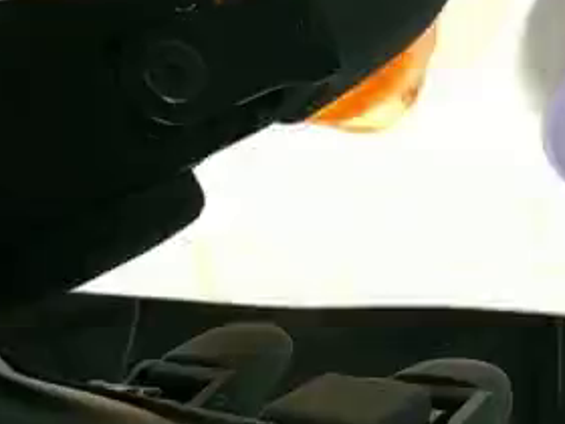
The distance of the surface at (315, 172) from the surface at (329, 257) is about 11 cm.
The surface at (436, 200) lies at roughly 38 cm from the camera.
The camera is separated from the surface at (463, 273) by 47 cm.
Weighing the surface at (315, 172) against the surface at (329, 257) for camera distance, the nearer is the surface at (315, 172).
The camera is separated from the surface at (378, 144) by 33 cm.
